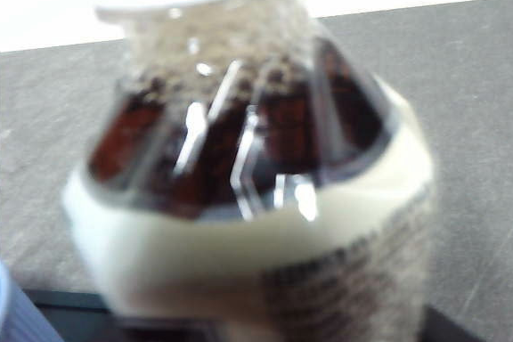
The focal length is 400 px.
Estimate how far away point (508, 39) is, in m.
0.414
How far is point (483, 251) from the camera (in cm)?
24.0
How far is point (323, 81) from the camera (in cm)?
32.5
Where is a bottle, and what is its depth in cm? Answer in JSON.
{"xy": [248, 199], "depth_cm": 20.0}
